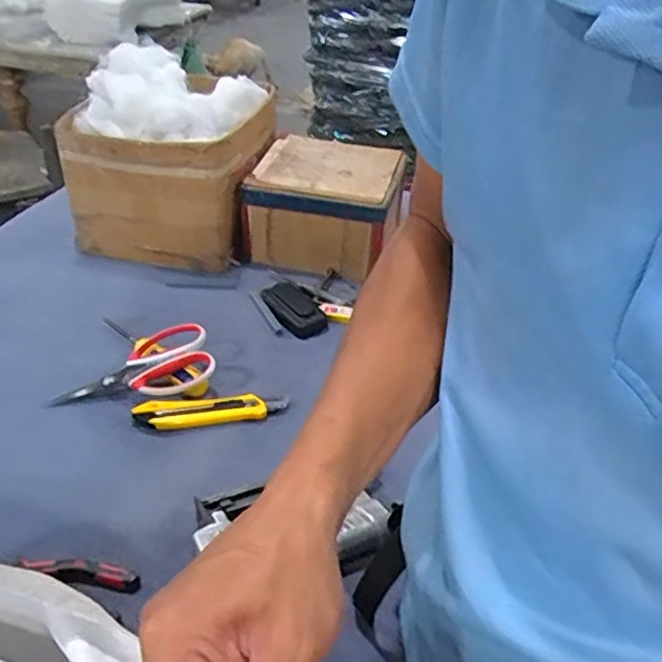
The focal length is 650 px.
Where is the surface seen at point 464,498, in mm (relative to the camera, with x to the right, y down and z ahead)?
(67, 84, 326)

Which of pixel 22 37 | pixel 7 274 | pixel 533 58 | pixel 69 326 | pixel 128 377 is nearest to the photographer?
pixel 533 58

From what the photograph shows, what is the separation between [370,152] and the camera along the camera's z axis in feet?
3.42

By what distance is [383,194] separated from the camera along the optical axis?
3.070 ft

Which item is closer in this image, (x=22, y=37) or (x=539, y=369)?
(x=539, y=369)

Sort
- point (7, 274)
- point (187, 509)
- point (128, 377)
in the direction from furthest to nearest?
point (7, 274), point (128, 377), point (187, 509)

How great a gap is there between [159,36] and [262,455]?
2.27 m

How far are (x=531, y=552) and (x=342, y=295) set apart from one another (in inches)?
25.45

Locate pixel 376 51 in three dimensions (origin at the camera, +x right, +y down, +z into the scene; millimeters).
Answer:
(154, -944, 2192)

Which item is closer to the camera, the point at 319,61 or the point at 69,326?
the point at 69,326

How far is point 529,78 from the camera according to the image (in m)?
0.24

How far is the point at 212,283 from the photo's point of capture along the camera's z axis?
924 mm

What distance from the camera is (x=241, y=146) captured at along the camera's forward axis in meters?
0.92

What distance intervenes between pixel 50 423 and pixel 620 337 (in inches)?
24.56

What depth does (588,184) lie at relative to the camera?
21.8 centimetres

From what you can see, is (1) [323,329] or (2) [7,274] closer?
(1) [323,329]

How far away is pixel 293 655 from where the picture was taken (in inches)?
9.68

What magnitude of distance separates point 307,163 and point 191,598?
0.83 m

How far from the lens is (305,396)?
0.74 metres

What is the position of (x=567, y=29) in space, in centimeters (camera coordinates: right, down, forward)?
(8.0, -10.2, 21.9)

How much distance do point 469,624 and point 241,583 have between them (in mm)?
126

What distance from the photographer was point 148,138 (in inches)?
35.36

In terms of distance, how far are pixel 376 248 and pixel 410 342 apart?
606 mm
